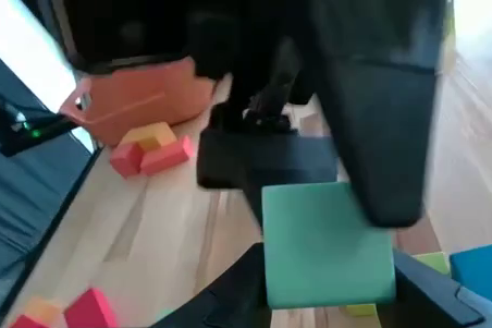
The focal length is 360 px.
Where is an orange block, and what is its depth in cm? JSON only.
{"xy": [154, 135], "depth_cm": 43.4}
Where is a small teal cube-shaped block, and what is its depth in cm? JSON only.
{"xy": [328, 252], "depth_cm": 8.3}
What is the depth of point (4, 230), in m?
1.851
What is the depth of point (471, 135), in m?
0.282
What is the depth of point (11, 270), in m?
0.382
